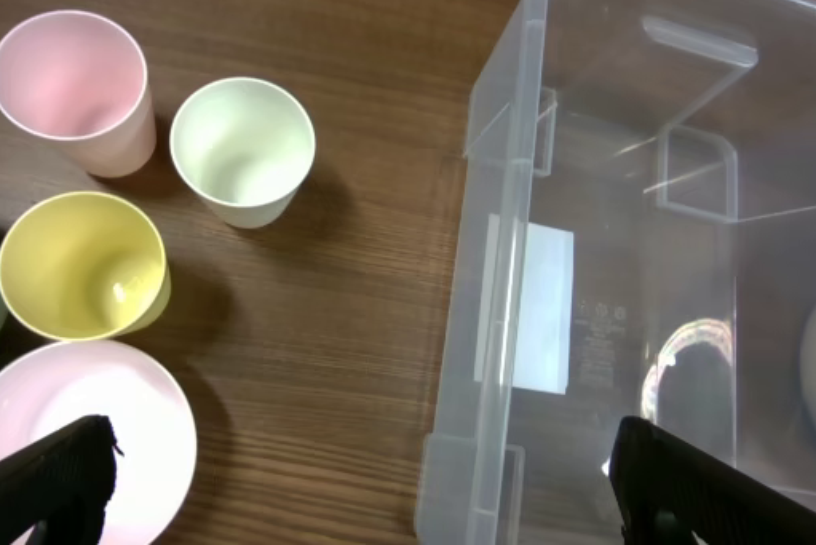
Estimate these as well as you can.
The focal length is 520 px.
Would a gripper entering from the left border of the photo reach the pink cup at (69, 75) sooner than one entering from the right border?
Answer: yes
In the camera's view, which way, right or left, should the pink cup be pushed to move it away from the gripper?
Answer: left
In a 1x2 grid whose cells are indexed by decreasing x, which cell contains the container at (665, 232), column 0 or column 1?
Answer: column 0
